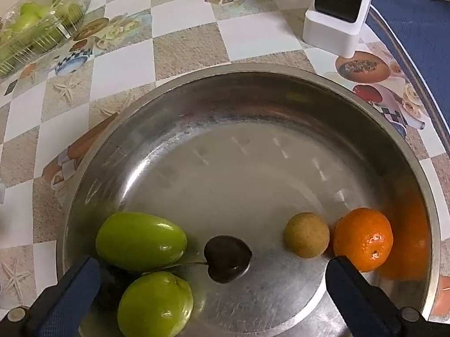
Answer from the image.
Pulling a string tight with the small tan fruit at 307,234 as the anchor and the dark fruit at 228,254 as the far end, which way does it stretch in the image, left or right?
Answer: Left.
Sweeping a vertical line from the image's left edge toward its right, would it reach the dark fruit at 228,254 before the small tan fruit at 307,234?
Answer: Yes.
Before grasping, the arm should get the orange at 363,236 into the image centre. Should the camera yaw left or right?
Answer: Right.
